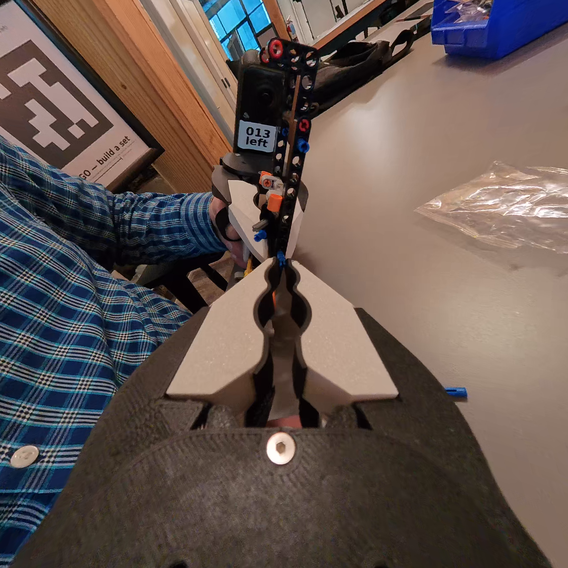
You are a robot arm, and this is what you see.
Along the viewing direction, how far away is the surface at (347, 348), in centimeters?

Somewhere near 7.7 centimeters.

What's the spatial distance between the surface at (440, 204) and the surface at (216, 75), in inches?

The distance is about 223.7 inches.

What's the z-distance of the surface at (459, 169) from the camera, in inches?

Its depth is about 9.7 inches.

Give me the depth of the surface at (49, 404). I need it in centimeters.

Roughly 14.8 centimeters from the viewpoint.

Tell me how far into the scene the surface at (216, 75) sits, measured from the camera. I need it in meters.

It's 4.316 meters away.

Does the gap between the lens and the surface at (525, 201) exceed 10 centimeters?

Yep

